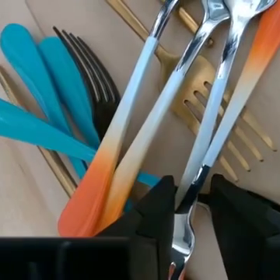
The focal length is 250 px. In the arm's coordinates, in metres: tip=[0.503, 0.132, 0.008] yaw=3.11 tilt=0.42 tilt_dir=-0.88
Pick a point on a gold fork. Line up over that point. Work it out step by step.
Gold fork: at (199, 76)
Going straight down, the gripper lands at: (195, 184)
Error right in the image ≈ 0.000 m
Error up in the image ≈ 0.047 m
Image right, in the arm's axes = (cos(yaw), sin(yaw)) = (cos(3.11), sin(3.11)) = (-1.000, 0.032)
Image up, in the arm's axes = (-sin(yaw), cos(yaw)) = (-0.032, -1.000)
Move = error right · image right + error up · image up = 0.000 · (-1.000, 0.032) + 0.047 · (-0.032, -1.000) = (-0.002, -0.047) m
Target = tip + move = (0.503, 0.132) + (-0.002, -0.047) = (0.501, 0.085) m
Length of the move = √((-0.002)² + (-0.047)²) = 0.047 m
Lined up before the move (within 0.02 m)? 0.047 ≥ 0.02, so no
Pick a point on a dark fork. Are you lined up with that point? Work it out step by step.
Dark fork: at (92, 74)
Going straight down, the gripper lands at: (195, 184)
Error right in the image ≈ -0.051 m
Error up in the image ≈ 0.049 m
Image right, in the arm's axes = (cos(yaw), sin(yaw)) = (cos(3.11), sin(3.11)) = (-1.000, 0.032)
Image up, in the arm's axes = (-sin(yaw), cos(yaw)) = (-0.032, -1.000)
Move = error right · image right + error up · image up = -0.051 · (-1.000, 0.032) + 0.049 · (-0.032, -1.000) = (0.049, -0.051) m
Target = tip + move = (0.503, 0.132) + (0.049, -0.051) = (0.552, 0.081) m
Length of the move = √(0.049² + (-0.051)²) = 0.071 m
Lined up (within 0.02 m)? 0.071 ≥ 0.02, so no
